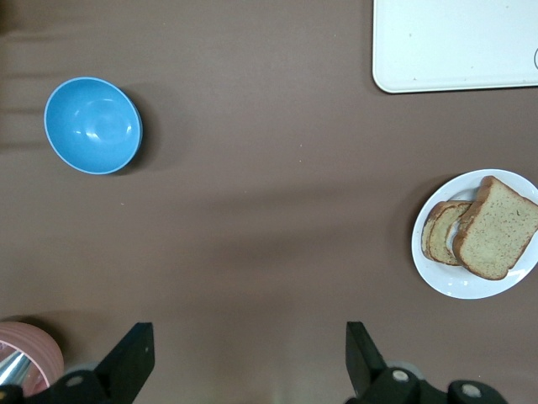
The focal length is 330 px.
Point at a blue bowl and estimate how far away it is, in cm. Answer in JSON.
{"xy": [92, 121], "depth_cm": 49.6}
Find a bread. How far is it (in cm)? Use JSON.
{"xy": [499, 223], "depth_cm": 49.6}
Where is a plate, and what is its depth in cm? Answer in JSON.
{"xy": [456, 282], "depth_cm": 55.8}
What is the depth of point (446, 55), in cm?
48.7
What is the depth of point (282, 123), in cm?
51.1
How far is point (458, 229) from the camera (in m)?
0.521
